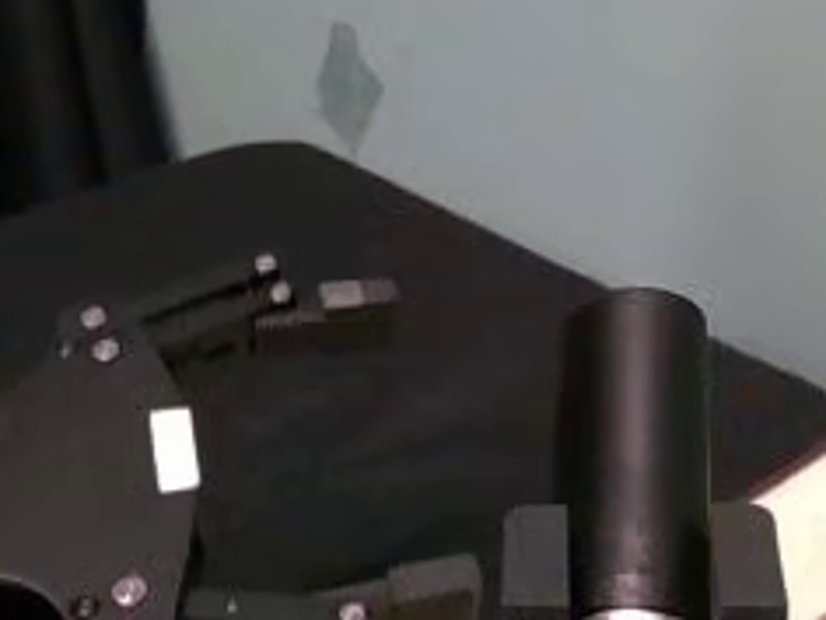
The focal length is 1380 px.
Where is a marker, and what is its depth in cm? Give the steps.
Position in the image: (638, 450)
Edges: (572, 558), (708, 558)
Size in the image = 708 - 572 = 136 px
True size ~ 1.6 cm
Depth = focal length * true size / size in the image = 1380 * 1.6 / 136 = 16.2 cm
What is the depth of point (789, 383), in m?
0.519
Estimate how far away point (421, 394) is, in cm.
53.3
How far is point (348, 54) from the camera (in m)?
0.733
